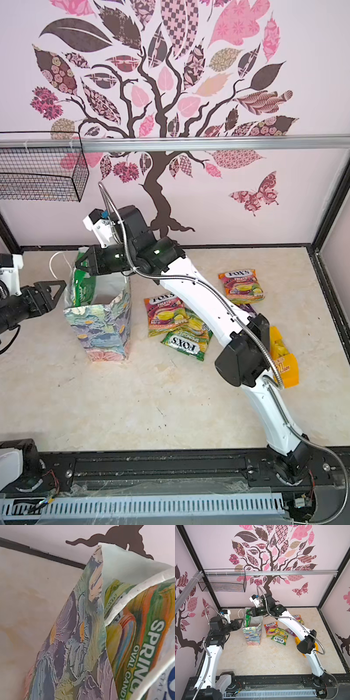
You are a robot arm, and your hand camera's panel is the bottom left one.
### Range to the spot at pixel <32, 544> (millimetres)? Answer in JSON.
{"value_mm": 581}

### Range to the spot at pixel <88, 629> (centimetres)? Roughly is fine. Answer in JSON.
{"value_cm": 19}

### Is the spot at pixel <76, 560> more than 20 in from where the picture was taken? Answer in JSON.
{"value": true}

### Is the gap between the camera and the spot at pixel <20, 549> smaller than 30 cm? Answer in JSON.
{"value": false}

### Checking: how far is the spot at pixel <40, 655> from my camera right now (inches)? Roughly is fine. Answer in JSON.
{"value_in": 12}

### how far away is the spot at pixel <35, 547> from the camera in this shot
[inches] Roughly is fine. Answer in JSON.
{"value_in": 23}

